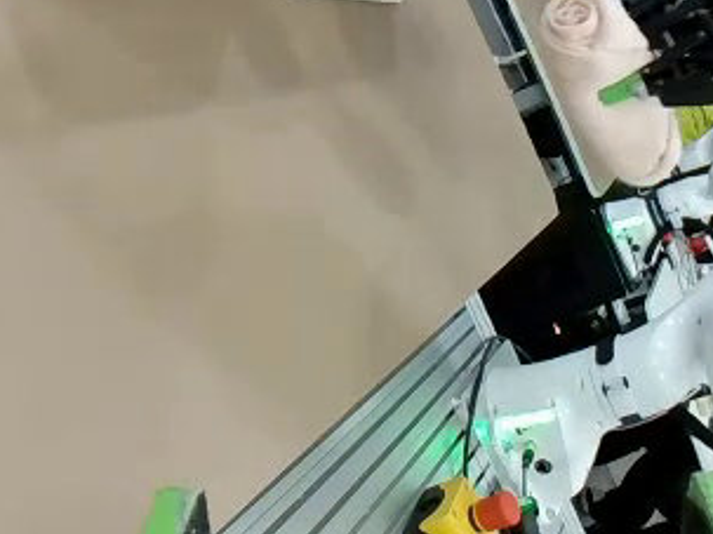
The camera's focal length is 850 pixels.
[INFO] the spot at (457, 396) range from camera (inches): 41.0
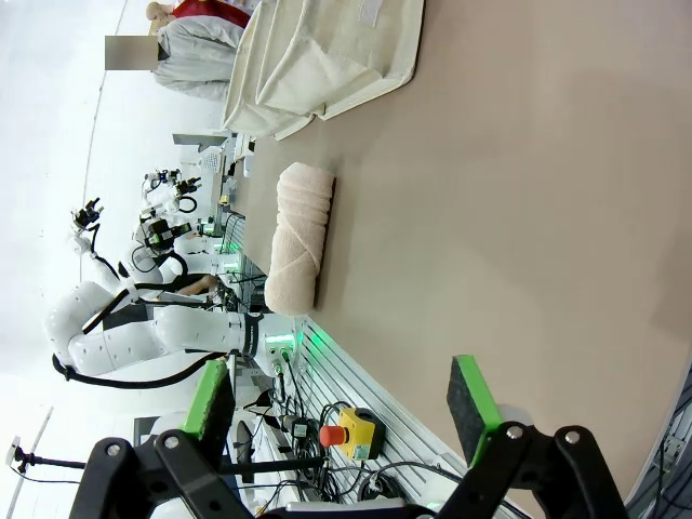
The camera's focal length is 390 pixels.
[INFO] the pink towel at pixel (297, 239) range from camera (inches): 21.1
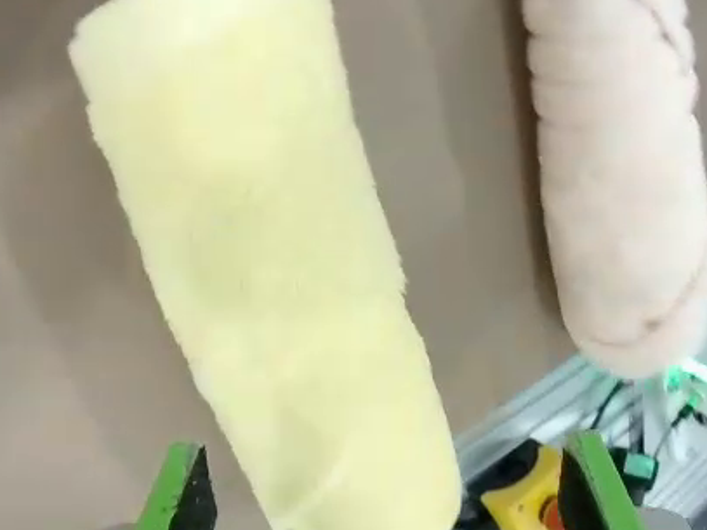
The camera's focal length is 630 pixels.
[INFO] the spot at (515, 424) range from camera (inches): 21.6
